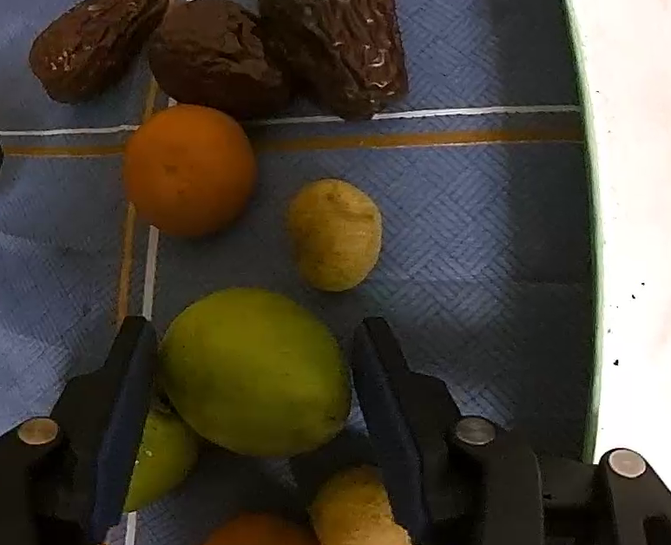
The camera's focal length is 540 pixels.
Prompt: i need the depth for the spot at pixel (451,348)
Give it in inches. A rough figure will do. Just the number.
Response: 5

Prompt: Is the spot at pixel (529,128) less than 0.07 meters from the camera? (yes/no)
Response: No.

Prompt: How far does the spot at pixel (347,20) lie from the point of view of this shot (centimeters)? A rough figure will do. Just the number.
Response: 12

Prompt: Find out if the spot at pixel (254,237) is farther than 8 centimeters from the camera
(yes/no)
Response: Yes.

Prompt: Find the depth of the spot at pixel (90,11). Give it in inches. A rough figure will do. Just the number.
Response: 6

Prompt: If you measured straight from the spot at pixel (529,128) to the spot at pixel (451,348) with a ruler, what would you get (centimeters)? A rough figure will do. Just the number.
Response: 6

